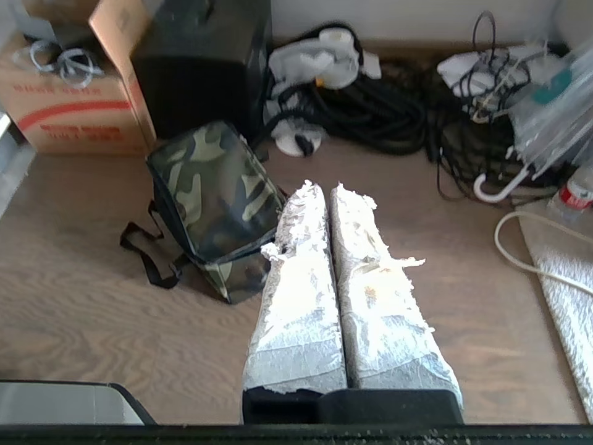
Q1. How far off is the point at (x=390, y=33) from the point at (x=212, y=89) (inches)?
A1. About 24.4 inches, straight-line.

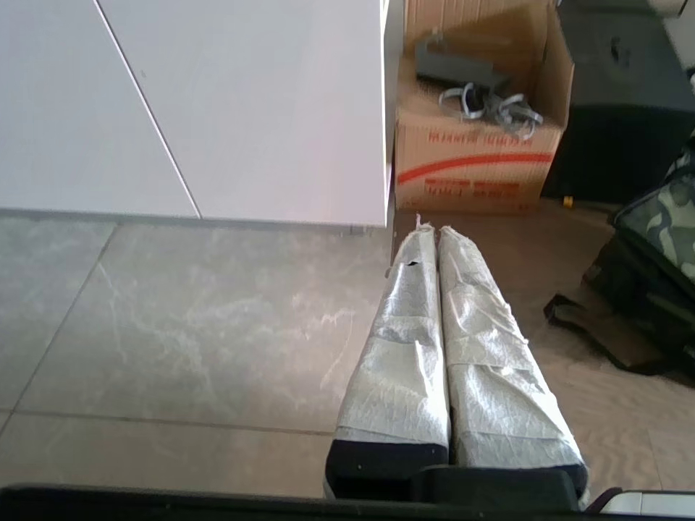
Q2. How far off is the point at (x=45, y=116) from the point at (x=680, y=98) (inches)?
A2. About 43.2 inches, straight-line.

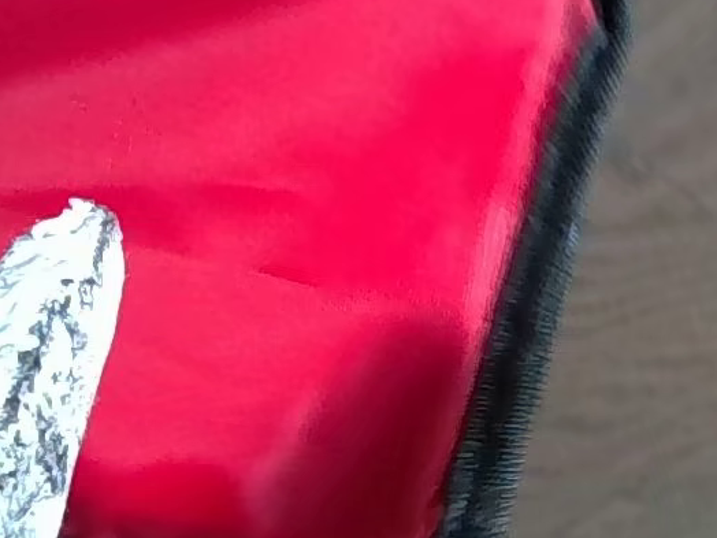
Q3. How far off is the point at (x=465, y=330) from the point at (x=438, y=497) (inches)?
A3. About 1.3 inches, straight-line.

